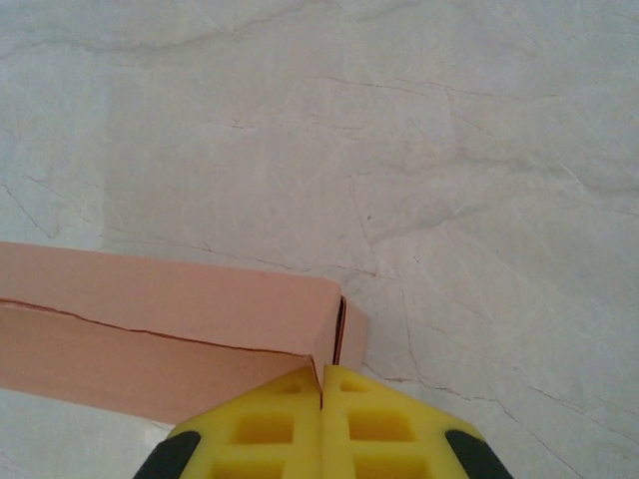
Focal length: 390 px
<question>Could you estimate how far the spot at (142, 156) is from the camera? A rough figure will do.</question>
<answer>Approximately 256 millimeters</answer>
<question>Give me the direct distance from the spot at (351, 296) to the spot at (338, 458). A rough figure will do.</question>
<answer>Approximately 152 millimeters</answer>
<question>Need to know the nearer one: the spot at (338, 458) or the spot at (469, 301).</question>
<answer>The spot at (338, 458)</answer>
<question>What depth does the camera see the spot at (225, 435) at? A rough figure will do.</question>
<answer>Approximately 63 millimeters</answer>
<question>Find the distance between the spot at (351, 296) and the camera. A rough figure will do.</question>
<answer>Approximately 208 millimeters</answer>
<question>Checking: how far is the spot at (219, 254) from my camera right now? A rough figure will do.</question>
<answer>Approximately 228 millimeters</answer>
